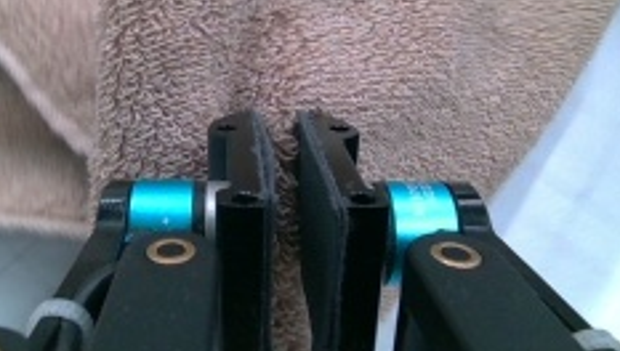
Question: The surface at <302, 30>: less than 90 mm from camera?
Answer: No.

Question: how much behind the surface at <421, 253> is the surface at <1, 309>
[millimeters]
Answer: Approx. 76 mm.

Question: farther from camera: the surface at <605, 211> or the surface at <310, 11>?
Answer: The surface at <605, 211>.

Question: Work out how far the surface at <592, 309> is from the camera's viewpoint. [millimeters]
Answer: Approx. 191 mm.

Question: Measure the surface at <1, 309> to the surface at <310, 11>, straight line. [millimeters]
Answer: Approx. 115 mm.

